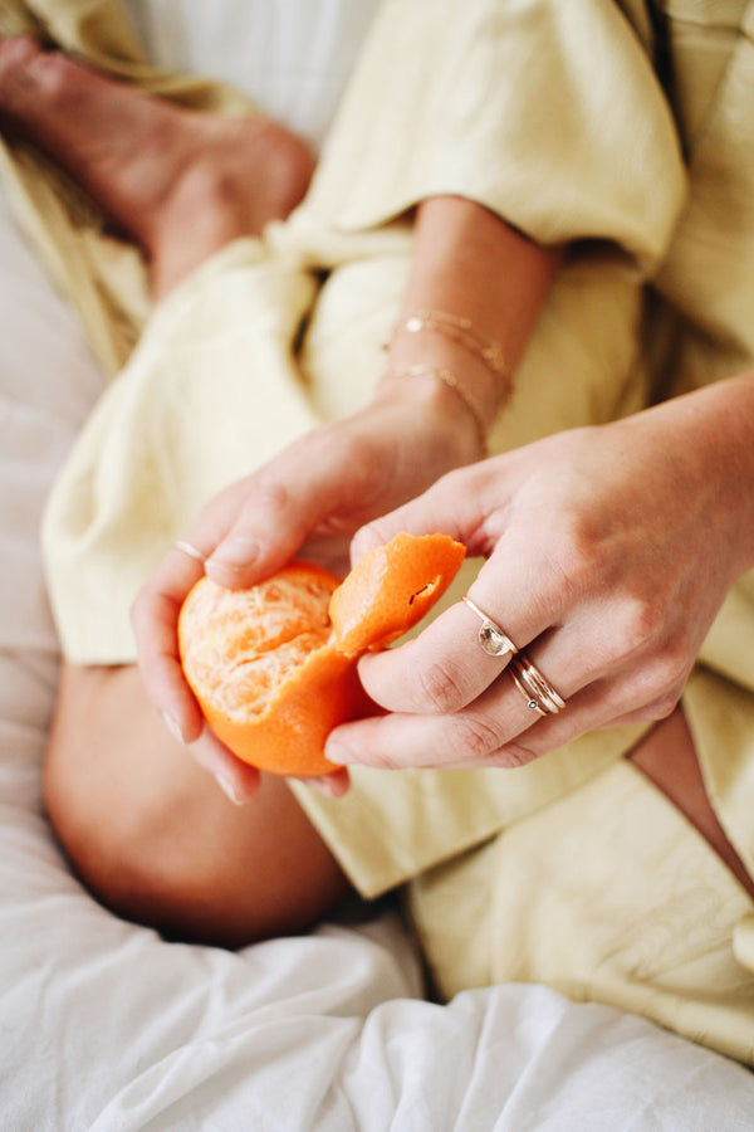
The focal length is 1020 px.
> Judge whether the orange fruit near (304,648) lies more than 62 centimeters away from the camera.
No
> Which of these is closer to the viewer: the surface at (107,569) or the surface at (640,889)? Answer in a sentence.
That would be the surface at (640,889).
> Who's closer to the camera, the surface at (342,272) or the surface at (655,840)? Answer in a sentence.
That would be the surface at (655,840).
